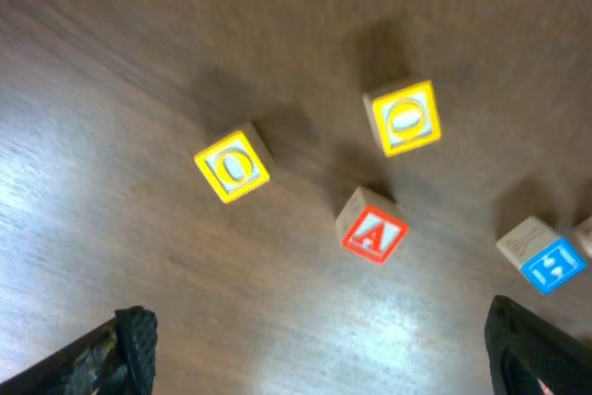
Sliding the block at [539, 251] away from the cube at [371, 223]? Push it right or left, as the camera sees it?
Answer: Right
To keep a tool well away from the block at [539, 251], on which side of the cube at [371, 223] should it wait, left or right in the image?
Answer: Left
